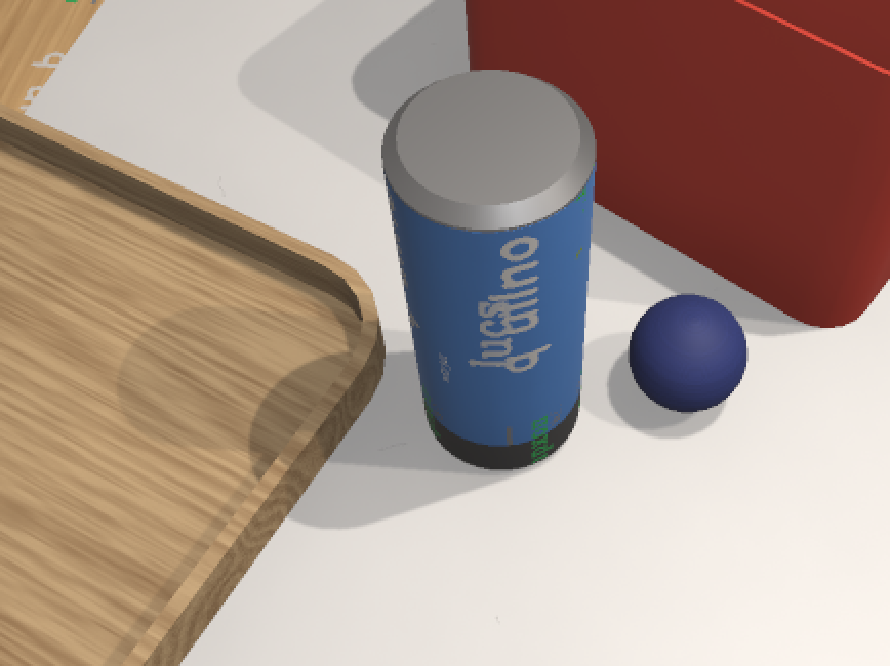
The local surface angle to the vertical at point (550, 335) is 0 degrees.
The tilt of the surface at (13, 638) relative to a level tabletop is 0 degrees.
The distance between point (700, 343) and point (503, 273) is 3.9 inches.
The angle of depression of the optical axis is 56 degrees.
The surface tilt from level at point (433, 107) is 0 degrees.
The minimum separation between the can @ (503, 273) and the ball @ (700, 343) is 0.7 inches.
